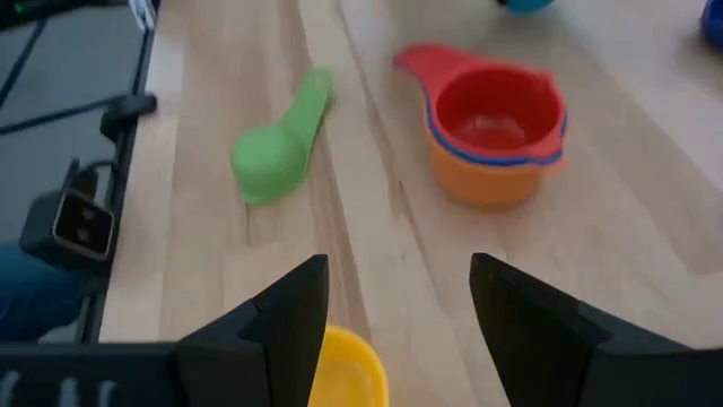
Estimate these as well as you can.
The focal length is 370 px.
You point straight at the yellow cup at pixel 351,367 after moving 17 millimeters left and 98 millimeters down.
You point straight at the red cup at pixel 490,107 after moving 76 millimeters right and 31 millimeters up.
The along-axis distance from the fingertips to the red cup at pixel 490,107 works out to 160 millimeters.
Looking down the gripper's axis, the fingertips are behind the green cup at pixel 271,153 by 168 millimeters.
The left/right gap between the gripper fingers and the orange cup at pixel 486,180 measures 60 millimeters right.
Centering the tool tip on the green cup at pixel 271,153 calls for a sideways translation of 78 millimeters left.
The gripper's remaining advance to be level with the yellow cup at pixel 351,367 is 60 millimeters.
